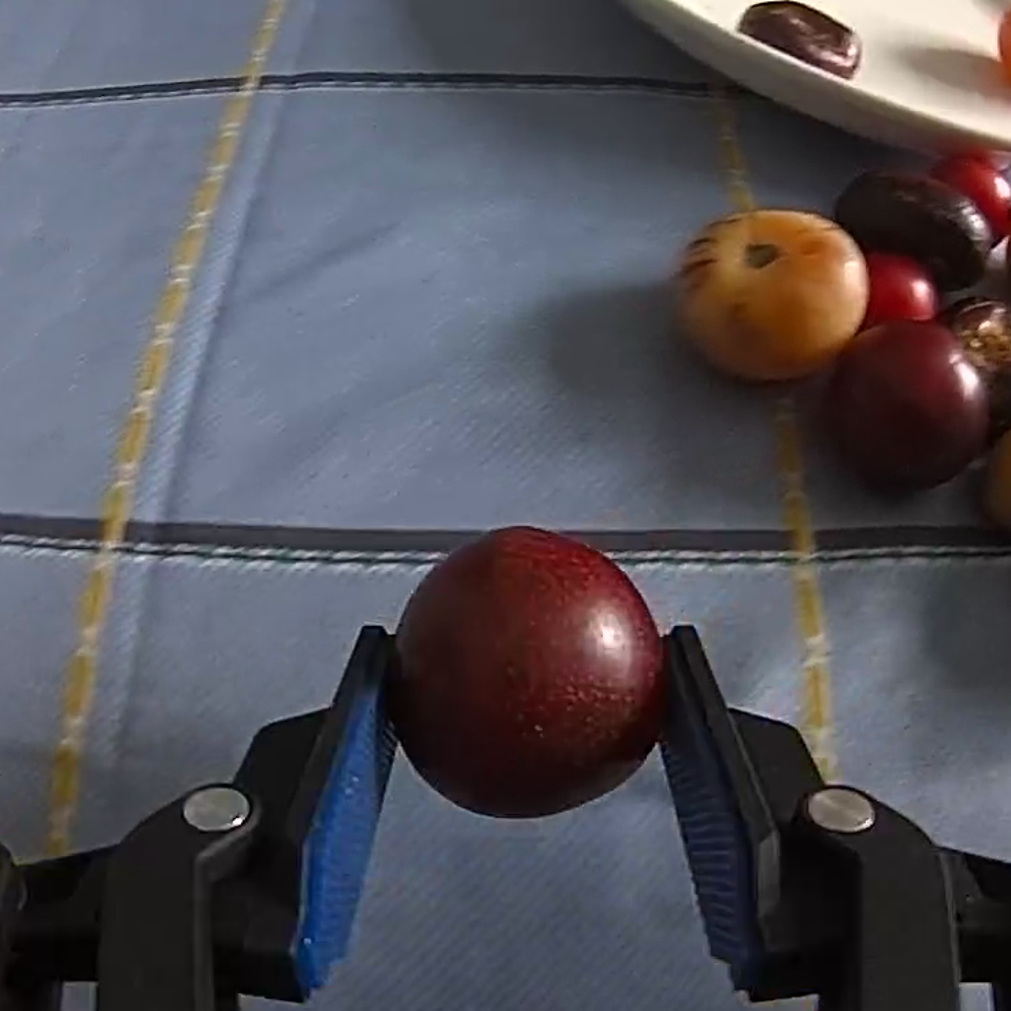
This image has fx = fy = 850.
<question>Scanning the image column by column from right to left, which do you reach first, the dark fruit seen at (802, 36) or the dark red plum?
A) the dark red plum
B) the dark fruit</question>
<answer>B</answer>
<question>Does `assert z(the dark red plum) <= z(the dark fruit seen at (802, 36))` pass, with z the distance along the camera's optical axis?
A) no
B) yes</question>
<answer>B</answer>
<question>Sweeping a vertical line from the image's left edge toward its right, would it reach the dark fruit seen at (802, 36) before the dark red plum?
A) yes
B) no</question>
<answer>B</answer>
<question>Reading the image line by line, starting at the top like a page of text, which of the dark fruit seen at (802, 36) or the dark red plum comes later?
A) the dark red plum
B) the dark fruit</question>
<answer>A</answer>
